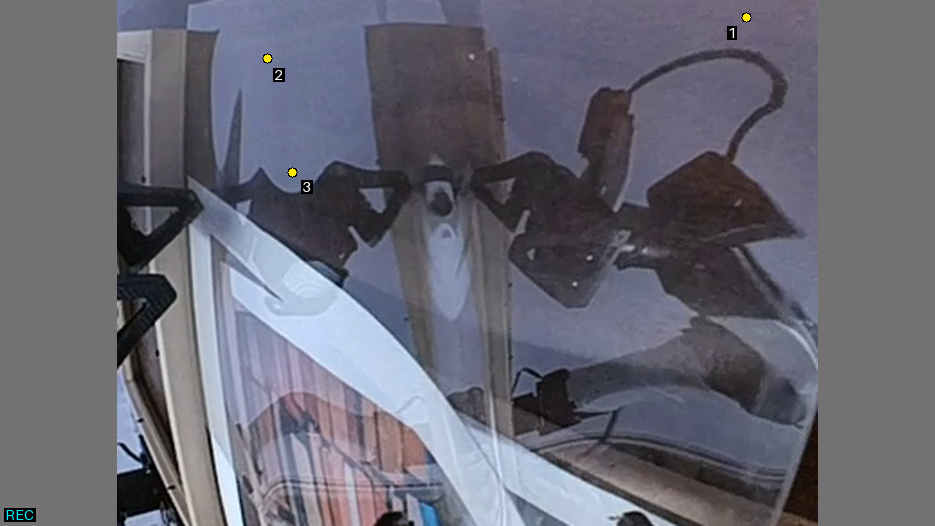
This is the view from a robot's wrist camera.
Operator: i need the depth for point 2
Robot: Roughly 24.4 cm.
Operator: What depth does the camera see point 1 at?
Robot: Roughly 9.1 cm.
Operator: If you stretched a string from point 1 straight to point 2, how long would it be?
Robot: Roughly 20.9 cm.
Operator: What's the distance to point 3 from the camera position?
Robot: Roughly 23.4 cm.
